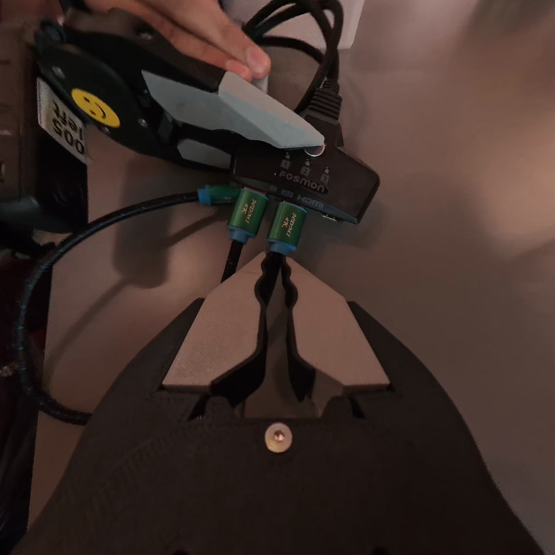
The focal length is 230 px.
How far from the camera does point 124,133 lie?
16.6 centimetres

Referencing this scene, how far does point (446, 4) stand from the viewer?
245 millimetres

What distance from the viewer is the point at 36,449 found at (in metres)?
0.147

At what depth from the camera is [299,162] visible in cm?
14.7

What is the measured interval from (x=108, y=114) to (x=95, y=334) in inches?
5.88

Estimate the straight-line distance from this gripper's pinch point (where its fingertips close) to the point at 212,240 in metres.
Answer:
0.061

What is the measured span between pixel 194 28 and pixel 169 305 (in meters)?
0.165

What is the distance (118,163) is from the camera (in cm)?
21.2

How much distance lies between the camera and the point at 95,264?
183 mm

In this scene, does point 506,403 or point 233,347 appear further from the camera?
point 506,403

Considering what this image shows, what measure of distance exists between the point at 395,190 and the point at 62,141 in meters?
0.226

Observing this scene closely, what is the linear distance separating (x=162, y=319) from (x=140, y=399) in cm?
11.7

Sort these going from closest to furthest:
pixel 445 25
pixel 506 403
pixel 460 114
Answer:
pixel 506 403 < pixel 460 114 < pixel 445 25

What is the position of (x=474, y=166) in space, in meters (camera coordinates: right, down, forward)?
(0.158, -0.089, 0.187)

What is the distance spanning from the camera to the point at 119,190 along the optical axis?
0.203 metres

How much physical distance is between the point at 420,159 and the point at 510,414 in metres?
0.187

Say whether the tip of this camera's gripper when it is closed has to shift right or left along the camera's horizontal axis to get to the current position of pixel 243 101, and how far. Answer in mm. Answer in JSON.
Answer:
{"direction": "left", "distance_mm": 18}

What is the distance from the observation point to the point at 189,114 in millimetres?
139

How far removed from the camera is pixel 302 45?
22.6 cm

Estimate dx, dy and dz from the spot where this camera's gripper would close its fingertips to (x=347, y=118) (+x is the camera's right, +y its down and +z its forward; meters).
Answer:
(0.064, -0.130, 0.057)

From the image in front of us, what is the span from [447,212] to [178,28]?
8.23 inches

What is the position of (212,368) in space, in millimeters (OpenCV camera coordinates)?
(-19, 27, 68)

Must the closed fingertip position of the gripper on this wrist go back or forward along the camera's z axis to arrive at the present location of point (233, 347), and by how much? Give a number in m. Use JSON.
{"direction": "back", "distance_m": 0.078}

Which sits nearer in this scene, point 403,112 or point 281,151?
point 281,151

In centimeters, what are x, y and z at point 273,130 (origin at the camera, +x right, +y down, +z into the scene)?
(-0.3, -8.5, 13.5)

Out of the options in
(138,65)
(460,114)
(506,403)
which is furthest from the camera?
(460,114)
